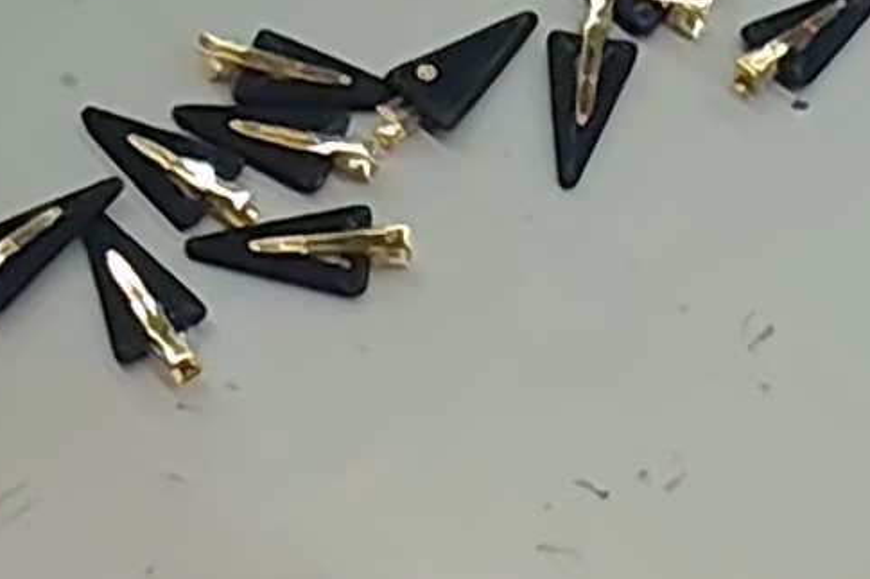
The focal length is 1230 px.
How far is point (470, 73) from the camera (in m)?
0.355
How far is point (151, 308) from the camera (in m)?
0.323
